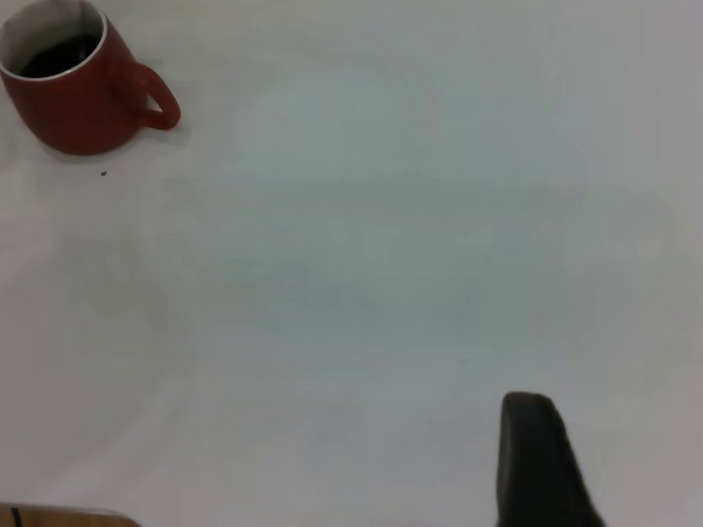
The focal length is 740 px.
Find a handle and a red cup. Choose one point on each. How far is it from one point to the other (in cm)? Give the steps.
Handle: pixel (164, 118), depth ≈ 57.4 cm
Red cup: pixel (88, 109), depth ≈ 53.7 cm
Offset in the image plane ≈ 4.4 cm
Depth offset = 57.4 − 53.7 = 3.7 cm
Distance = √(offset in the image plane² + depth offset²) = √(4.4² + 3.7²) = 5.7 cm
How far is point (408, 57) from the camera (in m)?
0.626
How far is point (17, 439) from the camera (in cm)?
47.1
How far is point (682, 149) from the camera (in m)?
0.577
